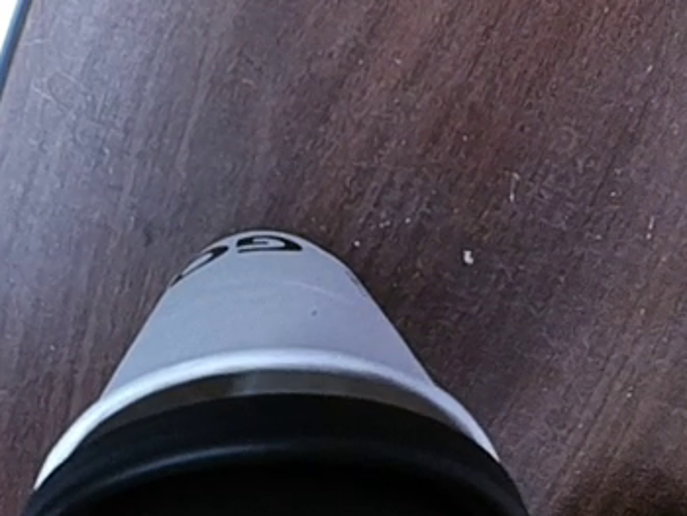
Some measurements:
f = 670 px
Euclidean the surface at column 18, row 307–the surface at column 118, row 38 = 9.2cm
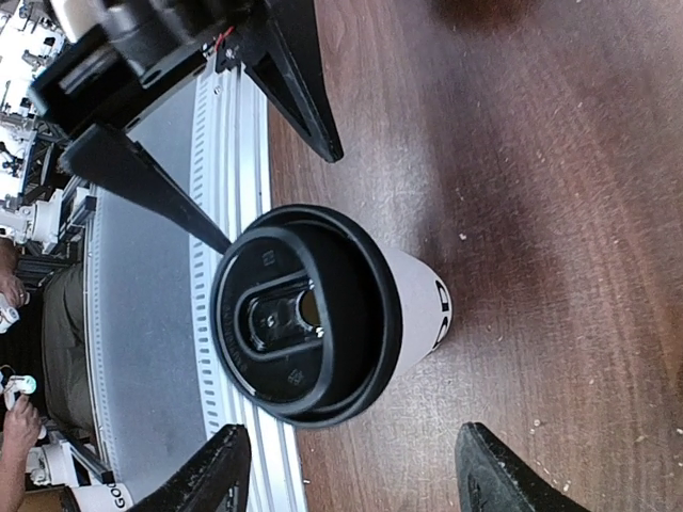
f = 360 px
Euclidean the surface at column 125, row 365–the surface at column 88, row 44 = 50.7cm
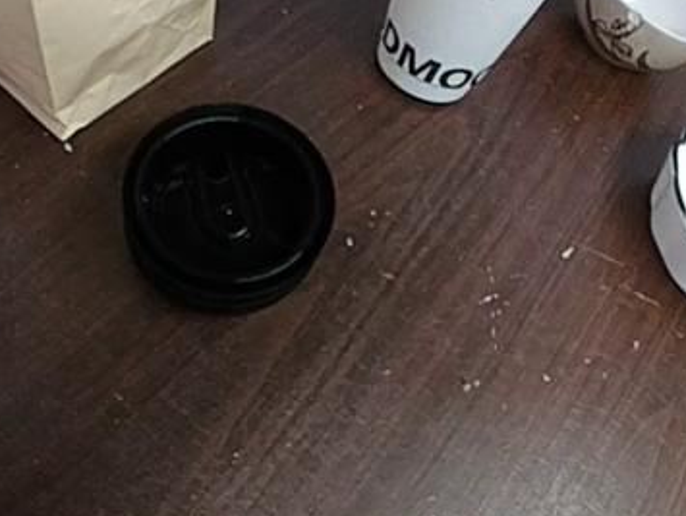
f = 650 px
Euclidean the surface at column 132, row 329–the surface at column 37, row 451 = 6.8cm
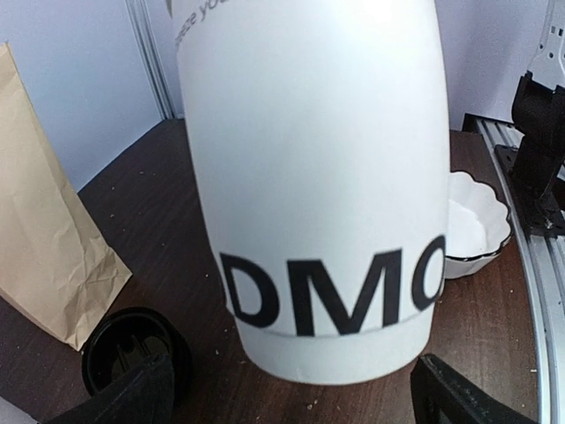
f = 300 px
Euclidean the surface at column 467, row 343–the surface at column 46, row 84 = 72.4cm
